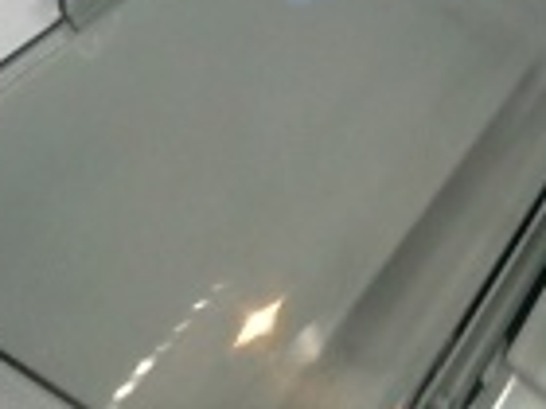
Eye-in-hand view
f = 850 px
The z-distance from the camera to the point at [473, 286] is 208mm.
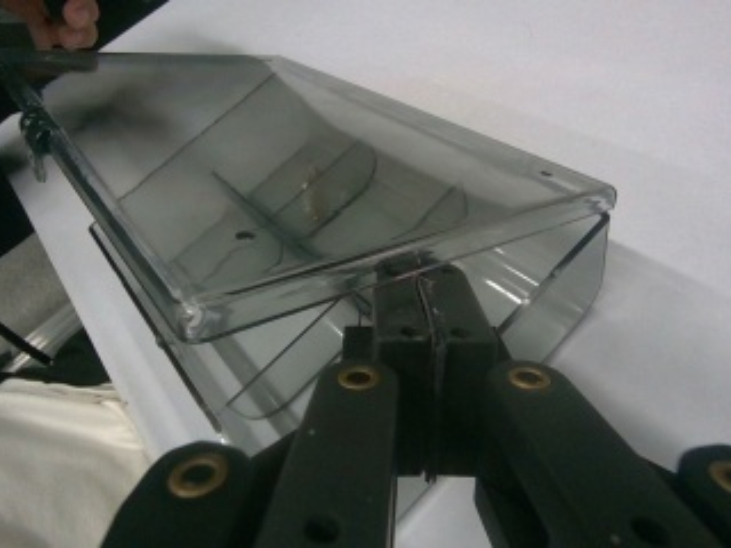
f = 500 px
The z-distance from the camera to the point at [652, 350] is 156mm.
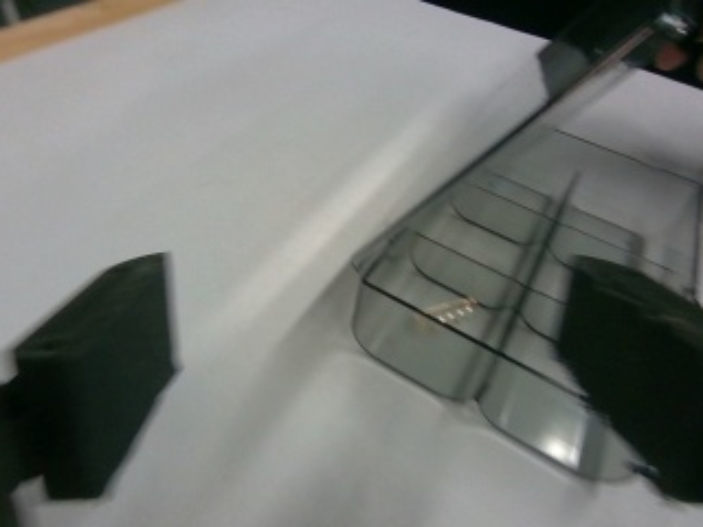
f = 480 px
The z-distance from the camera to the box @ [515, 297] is 255mm.
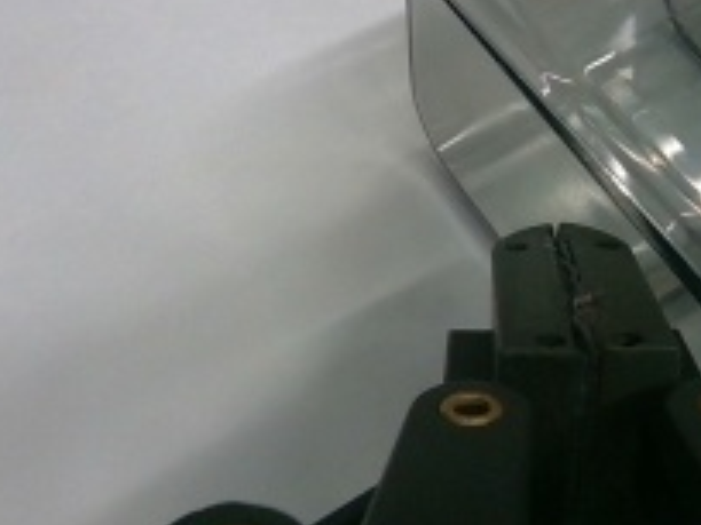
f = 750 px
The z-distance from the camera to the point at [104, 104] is 157mm.
